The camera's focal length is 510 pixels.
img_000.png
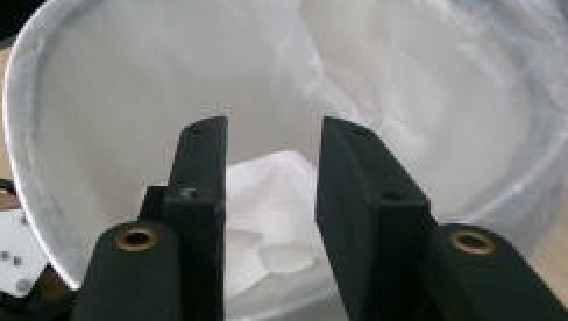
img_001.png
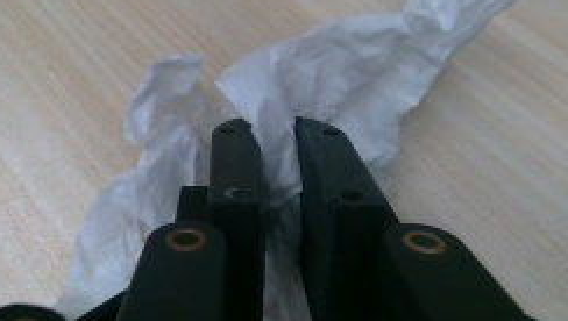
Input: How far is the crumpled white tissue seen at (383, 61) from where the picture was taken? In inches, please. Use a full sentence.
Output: Measured from the camera, the crumpled white tissue seen at (383, 61) is 3.9 inches away.
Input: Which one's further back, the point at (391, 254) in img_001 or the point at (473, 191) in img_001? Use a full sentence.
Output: Between the point at (391, 254) in img_001 and the point at (473, 191) in img_001, the greater distance from the camera belongs to the point at (473, 191) in img_001.
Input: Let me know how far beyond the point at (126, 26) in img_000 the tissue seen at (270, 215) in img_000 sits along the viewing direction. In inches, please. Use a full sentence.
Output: The extra depth of the tissue seen at (270, 215) in img_000 over the point at (126, 26) in img_000 is 1.7 inches.
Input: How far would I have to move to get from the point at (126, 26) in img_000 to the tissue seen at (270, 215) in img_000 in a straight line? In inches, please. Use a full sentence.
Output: The 3D distance between the point at (126, 26) in img_000 and the tissue seen at (270, 215) in img_000 comes to 5.0 inches.
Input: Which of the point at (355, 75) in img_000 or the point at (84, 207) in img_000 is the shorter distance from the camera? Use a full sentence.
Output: In the comparison between the point at (355, 75) in img_000 and the point at (84, 207) in img_000, the closer to the camera is the point at (84, 207) in img_000.
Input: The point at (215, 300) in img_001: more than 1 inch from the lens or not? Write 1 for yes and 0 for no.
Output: 1
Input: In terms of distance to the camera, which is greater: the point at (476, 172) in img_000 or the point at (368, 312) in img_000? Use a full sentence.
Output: Of the point at (476, 172) in img_000 and the point at (368, 312) in img_000, the one sitting further away is the point at (476, 172) in img_000.
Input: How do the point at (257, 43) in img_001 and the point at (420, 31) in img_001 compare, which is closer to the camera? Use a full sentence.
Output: From the camera's viewpoint, the closer of the point at (257, 43) in img_001 and the point at (420, 31) in img_001 is the point at (420, 31) in img_001.
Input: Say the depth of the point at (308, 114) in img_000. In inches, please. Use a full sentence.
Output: The point at (308, 114) in img_000 is at a depth of 11.6 inches.
